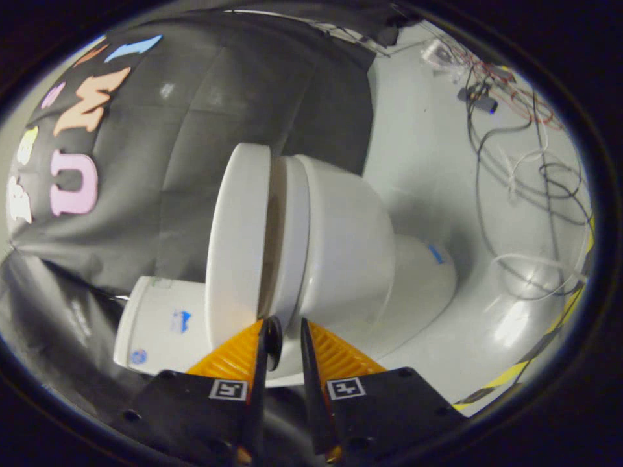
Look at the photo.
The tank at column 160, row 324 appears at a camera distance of 0.360 m.
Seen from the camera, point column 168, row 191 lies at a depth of 0.575 m.
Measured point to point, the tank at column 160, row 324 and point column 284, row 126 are 0.742 m apart.
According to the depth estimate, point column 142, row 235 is 0.595 m from the camera.
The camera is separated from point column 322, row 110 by 0.623 m.
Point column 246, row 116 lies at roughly 0.559 m from the camera.
